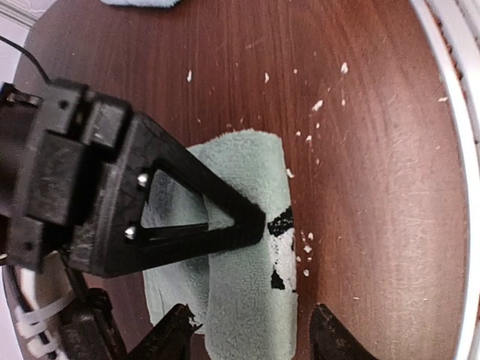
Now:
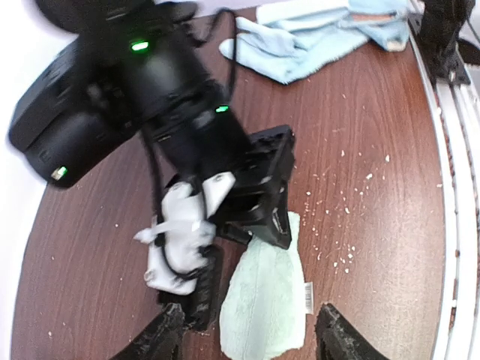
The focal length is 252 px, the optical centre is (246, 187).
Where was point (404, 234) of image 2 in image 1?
[396, 196]
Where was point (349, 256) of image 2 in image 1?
[307, 249]
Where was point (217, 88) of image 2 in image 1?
moved
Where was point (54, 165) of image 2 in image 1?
moved
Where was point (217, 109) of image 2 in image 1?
moved
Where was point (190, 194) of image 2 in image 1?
out of view
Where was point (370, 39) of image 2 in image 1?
out of view
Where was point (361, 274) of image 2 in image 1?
[330, 274]
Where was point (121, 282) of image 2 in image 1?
hidden
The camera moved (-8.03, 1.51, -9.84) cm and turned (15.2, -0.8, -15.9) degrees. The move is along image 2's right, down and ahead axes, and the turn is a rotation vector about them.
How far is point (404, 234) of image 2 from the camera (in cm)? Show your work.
Same point in image 1: (396, 196)
Lens distortion: too large to triangulate
Depth by eye: about 21.8 cm
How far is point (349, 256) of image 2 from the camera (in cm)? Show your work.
Same point in image 1: (307, 249)
Lens distortion: too large to triangulate
Depth by eye: about 22.9 cm
